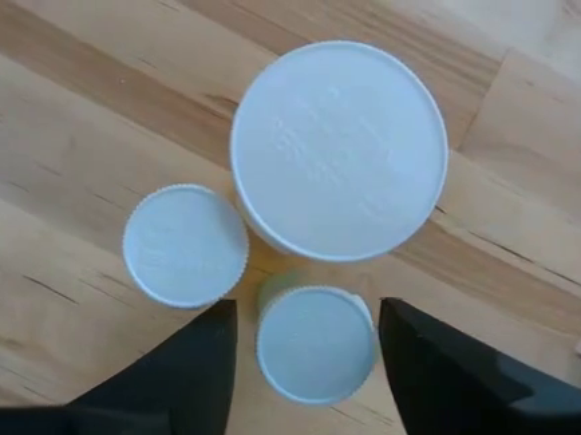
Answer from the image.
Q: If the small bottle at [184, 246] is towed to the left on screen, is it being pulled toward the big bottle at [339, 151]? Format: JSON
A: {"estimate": "no"}
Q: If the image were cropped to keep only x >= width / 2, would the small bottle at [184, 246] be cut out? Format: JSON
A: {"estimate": "yes"}
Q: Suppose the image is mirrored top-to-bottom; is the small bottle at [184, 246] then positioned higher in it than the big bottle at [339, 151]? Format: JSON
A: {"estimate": "yes"}
